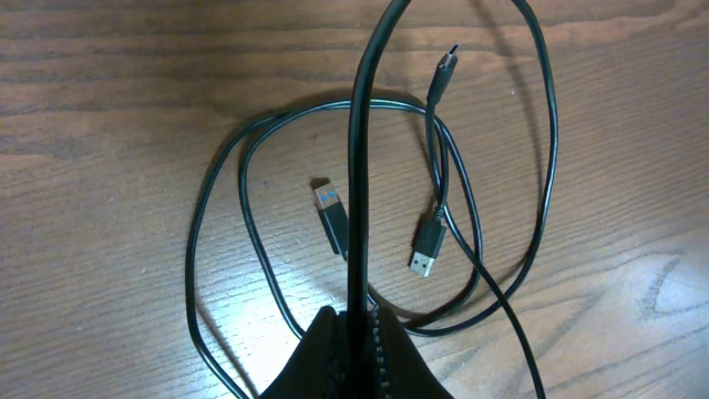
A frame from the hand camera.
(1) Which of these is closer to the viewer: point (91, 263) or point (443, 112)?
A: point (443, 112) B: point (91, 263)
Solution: B: point (91, 263)
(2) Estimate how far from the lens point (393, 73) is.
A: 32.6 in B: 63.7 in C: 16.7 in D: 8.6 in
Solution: D: 8.6 in
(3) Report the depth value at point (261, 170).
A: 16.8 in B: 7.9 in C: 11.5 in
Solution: B: 7.9 in
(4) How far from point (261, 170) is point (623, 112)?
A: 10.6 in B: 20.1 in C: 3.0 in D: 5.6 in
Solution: A: 10.6 in
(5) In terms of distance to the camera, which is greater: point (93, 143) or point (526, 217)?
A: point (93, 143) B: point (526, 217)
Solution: B: point (526, 217)
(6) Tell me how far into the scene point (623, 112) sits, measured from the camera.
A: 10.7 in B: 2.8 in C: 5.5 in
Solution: A: 10.7 in
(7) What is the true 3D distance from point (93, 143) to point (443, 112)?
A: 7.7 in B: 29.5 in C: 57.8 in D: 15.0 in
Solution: A: 7.7 in
